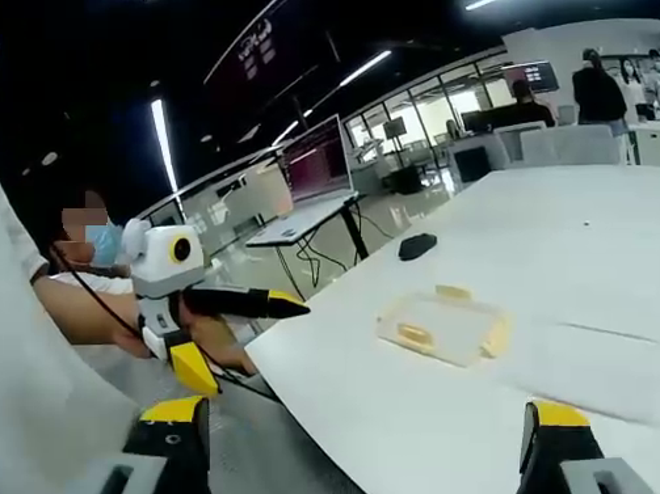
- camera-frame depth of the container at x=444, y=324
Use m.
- 0.352 metres
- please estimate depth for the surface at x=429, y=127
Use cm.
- 461.4 centimetres
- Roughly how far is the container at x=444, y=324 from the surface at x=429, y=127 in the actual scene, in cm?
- 516.1 centimetres
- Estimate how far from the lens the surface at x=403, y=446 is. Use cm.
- 21.0 centimetres
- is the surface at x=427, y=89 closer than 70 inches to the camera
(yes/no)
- no
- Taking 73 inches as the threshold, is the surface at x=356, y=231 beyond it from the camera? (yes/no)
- no
